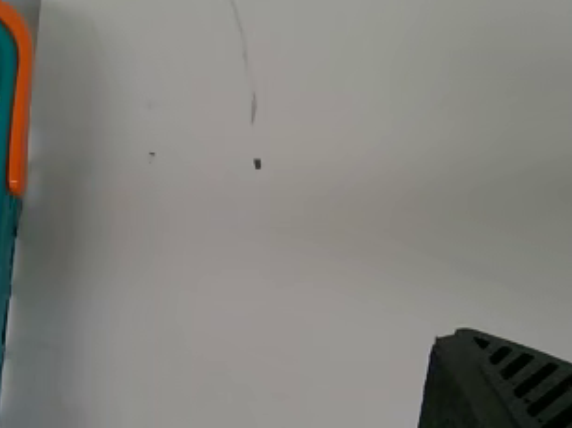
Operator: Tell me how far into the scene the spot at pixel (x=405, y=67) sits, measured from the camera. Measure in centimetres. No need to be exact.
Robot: About 44 cm
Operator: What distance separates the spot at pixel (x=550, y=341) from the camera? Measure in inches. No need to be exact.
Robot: About 15 in
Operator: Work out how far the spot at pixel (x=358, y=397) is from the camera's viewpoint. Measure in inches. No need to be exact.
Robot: About 14 in
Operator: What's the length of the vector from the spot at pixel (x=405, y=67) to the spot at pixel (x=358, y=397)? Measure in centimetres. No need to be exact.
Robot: About 19 cm
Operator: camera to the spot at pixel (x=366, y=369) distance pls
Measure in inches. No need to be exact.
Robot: About 14 in
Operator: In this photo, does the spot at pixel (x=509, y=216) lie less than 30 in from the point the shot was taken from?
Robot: Yes
